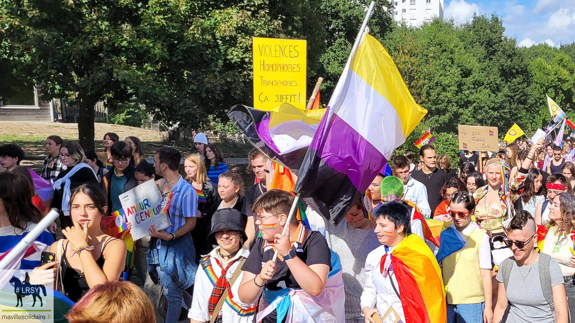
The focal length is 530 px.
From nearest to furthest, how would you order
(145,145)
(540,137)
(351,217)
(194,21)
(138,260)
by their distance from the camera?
(351,217), (138,260), (540,137), (194,21), (145,145)

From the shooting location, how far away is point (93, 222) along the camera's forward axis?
3520mm

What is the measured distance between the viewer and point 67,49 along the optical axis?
12.9 metres

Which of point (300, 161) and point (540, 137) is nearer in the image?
point (300, 161)

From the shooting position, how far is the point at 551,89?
49.4 metres

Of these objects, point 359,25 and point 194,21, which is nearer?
point 194,21

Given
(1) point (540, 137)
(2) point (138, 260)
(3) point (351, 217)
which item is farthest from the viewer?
(1) point (540, 137)

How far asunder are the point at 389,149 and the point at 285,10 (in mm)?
13742

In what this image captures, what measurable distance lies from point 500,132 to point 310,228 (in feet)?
122

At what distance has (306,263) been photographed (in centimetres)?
309

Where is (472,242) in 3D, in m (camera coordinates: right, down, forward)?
(1.49, 0.65, 4.26)

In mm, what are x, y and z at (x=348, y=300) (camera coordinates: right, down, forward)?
(487, 1113, 4238)

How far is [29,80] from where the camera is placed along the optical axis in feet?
47.8

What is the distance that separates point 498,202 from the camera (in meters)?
6.03

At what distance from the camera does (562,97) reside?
49875mm

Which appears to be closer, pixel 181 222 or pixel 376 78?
pixel 376 78

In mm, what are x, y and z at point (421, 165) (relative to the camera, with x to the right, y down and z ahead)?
(2227, 66, 8797)

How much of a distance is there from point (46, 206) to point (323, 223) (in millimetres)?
3105

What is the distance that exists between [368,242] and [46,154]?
52.3 ft

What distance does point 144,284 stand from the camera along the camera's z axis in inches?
215

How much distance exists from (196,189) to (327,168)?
8.72ft

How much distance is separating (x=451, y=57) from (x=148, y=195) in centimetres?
3450

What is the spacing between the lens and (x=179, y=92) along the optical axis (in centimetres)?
1460
